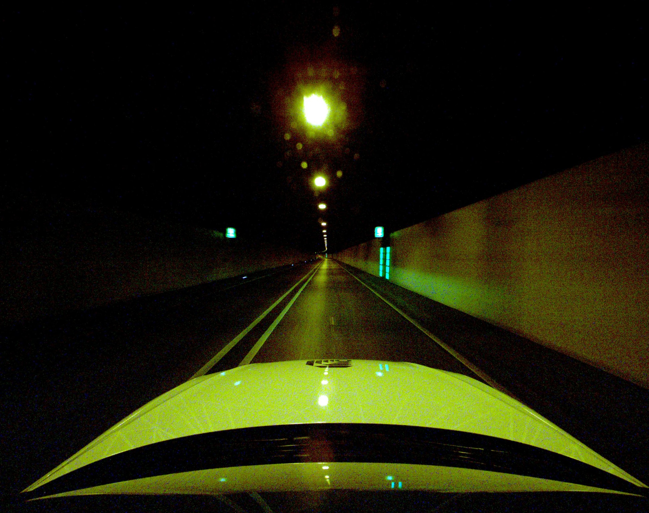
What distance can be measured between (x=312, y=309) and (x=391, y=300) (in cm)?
317

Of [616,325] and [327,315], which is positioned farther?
[327,315]

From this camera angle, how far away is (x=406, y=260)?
12.0 meters

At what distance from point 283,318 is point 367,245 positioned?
57.6 feet

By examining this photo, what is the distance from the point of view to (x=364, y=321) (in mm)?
6608

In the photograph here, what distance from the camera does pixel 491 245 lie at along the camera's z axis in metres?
5.72

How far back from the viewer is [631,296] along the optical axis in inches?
121

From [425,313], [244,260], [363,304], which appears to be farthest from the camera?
[244,260]

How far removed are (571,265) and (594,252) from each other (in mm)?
362

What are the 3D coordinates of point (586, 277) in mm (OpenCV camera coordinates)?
(3400, 276, 3615)

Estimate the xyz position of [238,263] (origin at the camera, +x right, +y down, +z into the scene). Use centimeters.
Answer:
(-600, 49, 1930)

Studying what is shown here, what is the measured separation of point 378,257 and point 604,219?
14.8m

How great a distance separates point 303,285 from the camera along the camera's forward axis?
48.1 ft

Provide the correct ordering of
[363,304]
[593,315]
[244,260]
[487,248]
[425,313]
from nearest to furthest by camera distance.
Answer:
[593,315], [487,248], [425,313], [363,304], [244,260]

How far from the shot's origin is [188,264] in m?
12.5

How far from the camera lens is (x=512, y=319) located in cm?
499

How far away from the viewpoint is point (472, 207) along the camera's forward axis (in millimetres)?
6546

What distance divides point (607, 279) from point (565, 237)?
2.71 feet

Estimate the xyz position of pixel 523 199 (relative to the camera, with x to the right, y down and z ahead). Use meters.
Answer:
(3.45, -0.98, 4.81)

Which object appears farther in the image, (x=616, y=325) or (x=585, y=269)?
(x=585, y=269)

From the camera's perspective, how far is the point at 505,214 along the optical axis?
17.4ft

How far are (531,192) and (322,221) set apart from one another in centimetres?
2297

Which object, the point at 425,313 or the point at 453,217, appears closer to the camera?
the point at 425,313
